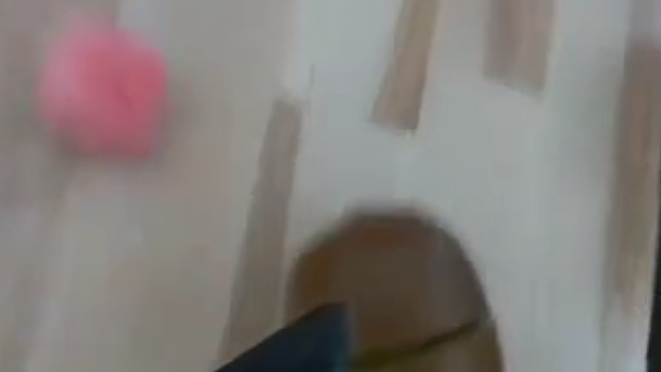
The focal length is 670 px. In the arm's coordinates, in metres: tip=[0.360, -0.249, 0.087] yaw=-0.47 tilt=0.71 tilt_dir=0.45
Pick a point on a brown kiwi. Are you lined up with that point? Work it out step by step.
Brown kiwi: pixel (389, 266)
Where the gripper would land, going straight down: (387, 331)
Error right in the image ≈ 0.003 m
Error up in the image ≈ 0.015 m
Image right, in the arm's axes = (cos(yaw), sin(yaw)) = (cos(-0.47), sin(-0.47)) = (0.892, -0.453)
Image up, in the arm's axes = (-sin(yaw), cos(yaw)) = (0.453, 0.892)
Move = error right * image right + error up * image up = 0.003 * (0.892, -0.453) + 0.015 * (0.453, 0.892) = (0.009, 0.012) m
Goal = tip + move = (0.360, -0.249) + (0.009, 0.012) = (0.369, -0.237) m
Length of the move = sqrt(0.009^2 + 0.012^2) = 0.015 m
Lined up (within 0.02 m)? 0.015 < 0.02, so yes
